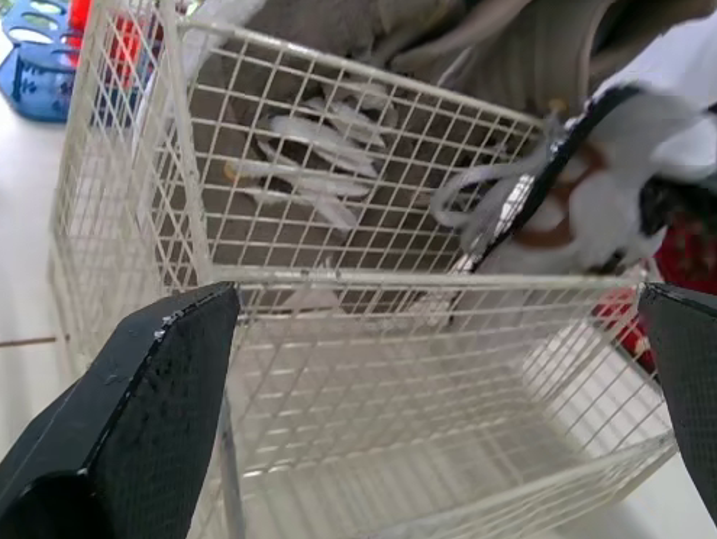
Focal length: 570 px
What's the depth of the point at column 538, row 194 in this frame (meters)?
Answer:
Around 0.25 meters
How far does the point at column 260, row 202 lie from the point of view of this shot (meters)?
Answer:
Around 0.23 meters
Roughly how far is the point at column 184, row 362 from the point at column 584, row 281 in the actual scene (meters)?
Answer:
Around 0.19 meters
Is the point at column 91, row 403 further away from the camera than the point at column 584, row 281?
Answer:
No
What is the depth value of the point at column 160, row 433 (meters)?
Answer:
Around 0.07 meters
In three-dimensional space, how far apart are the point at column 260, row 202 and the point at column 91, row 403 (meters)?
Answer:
Around 0.17 meters
